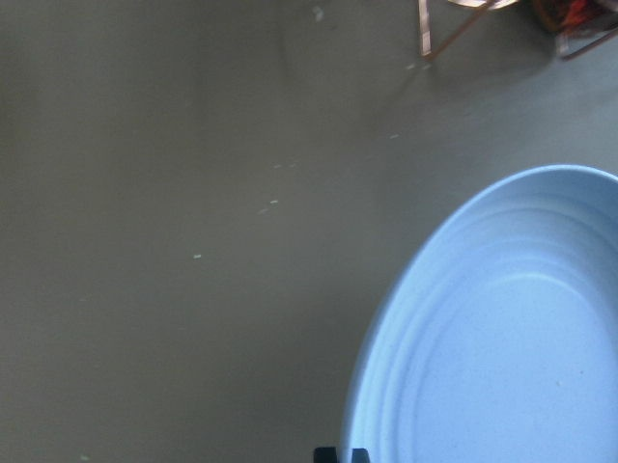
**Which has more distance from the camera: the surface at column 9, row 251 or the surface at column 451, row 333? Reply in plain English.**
The surface at column 9, row 251 sits farther back.

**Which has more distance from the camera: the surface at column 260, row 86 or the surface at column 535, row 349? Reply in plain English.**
The surface at column 260, row 86 sits farther back.

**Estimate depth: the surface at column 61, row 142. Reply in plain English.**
The camera is 9.0 inches from the surface at column 61, row 142.

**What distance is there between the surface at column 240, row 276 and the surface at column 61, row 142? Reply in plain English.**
Estimated: 4.5 inches.

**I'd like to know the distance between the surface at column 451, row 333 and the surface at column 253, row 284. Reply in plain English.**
4.1 inches

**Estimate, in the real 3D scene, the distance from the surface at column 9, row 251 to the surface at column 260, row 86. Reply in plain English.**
~6.1 inches

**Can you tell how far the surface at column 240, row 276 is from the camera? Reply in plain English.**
9.5 inches from the camera.

